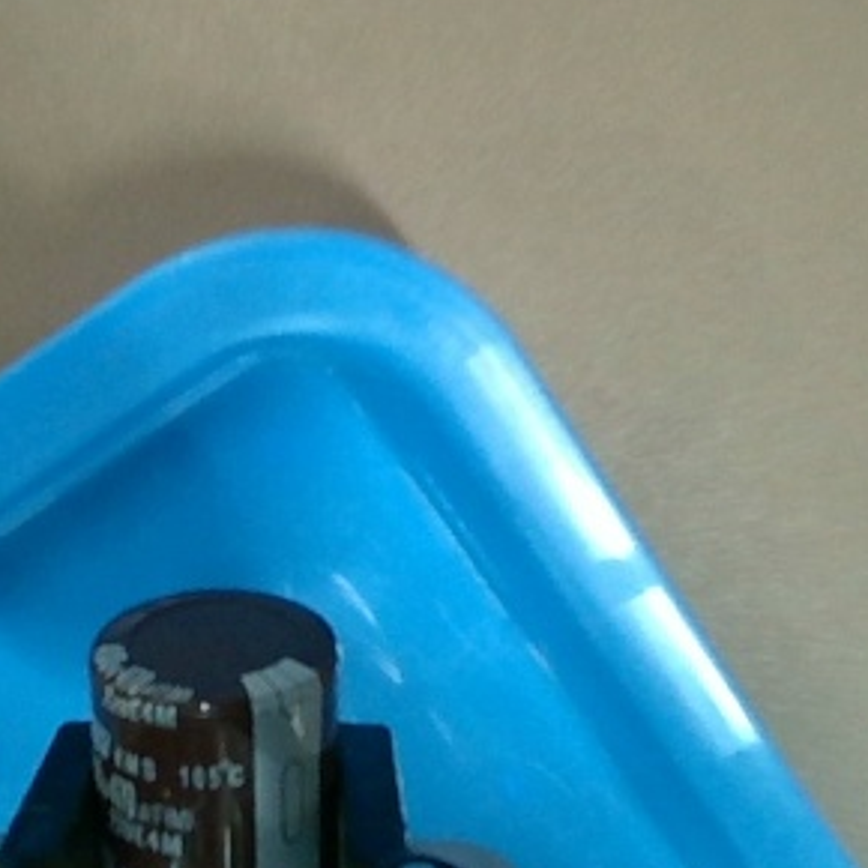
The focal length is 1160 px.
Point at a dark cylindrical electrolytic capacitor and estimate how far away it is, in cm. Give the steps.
Location: (214, 683)
Opposite edges: (106, 815), (333, 815)
Apparent size = 333 - 106 = 227 px
True size ≈ 2.6 cm
Depth = focal length * true size / apparent size = 1160 * 2.6 / 227 = 13.3 cm
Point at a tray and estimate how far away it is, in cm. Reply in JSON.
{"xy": [294, 414], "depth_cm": 18.3}
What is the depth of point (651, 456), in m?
0.19
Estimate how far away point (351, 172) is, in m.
0.17
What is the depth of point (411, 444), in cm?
18.2
